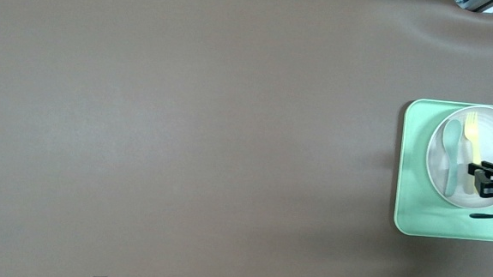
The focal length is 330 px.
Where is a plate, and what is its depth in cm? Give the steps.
Position in the image: (464, 197)
Edge pixels: (462, 109), (462, 207)
Size in pixels = 207 − 109 = 98 px
Actual size ≈ 18.7 cm
Depth = focal length × actual size / size in pixels = 330 × 18.7 / 98 = 63.0 cm
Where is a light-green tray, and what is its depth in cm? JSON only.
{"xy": [423, 213], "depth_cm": 65.0}
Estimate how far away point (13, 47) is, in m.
0.617
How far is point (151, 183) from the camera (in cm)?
63.6
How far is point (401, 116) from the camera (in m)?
0.647
